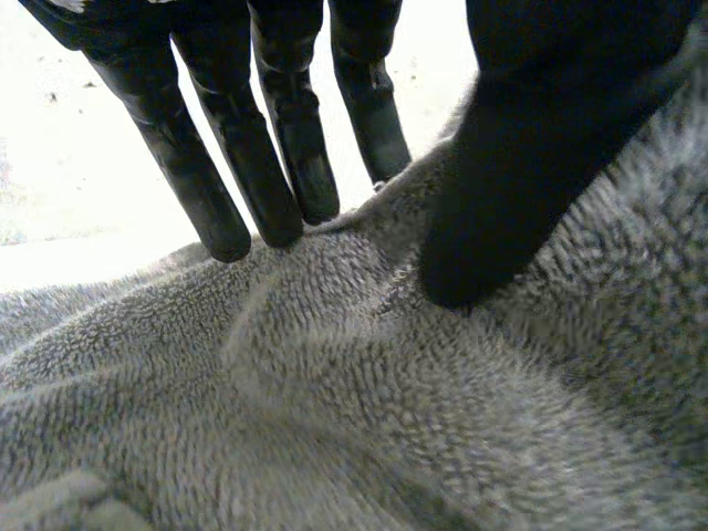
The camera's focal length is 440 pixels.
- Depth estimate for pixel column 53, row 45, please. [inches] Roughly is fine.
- 18 inches
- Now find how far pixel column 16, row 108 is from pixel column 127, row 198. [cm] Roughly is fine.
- 13 centimeters
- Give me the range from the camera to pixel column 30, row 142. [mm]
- 447 millimeters
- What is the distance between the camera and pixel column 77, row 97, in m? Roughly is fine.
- 0.47 meters
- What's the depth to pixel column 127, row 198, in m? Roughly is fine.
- 0.52 meters
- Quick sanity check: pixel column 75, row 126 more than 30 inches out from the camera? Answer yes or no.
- No
